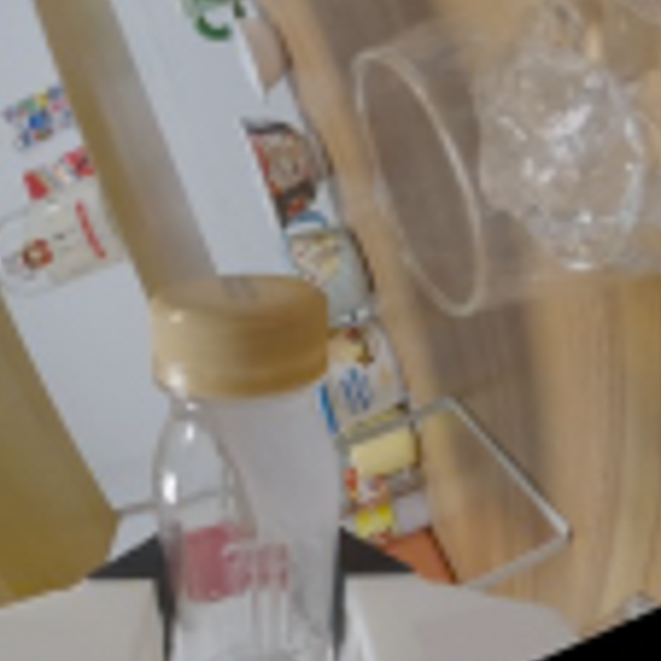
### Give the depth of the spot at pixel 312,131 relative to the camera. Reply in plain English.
The photo places the spot at pixel 312,131 at a depth of 58.7 centimeters.

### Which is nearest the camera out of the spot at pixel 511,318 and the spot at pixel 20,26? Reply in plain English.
Of the spot at pixel 511,318 and the spot at pixel 20,26, the lower depth value goes to the spot at pixel 511,318.

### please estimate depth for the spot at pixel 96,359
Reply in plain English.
The distance between the lens and the spot at pixel 96,359 is 203.1 centimeters.

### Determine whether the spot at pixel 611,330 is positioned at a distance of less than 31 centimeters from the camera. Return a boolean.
true

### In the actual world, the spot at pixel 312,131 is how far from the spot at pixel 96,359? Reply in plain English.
A string stretched from the spot at pixel 312,131 to the spot at pixel 96,359 would measure 178.4 centimeters.

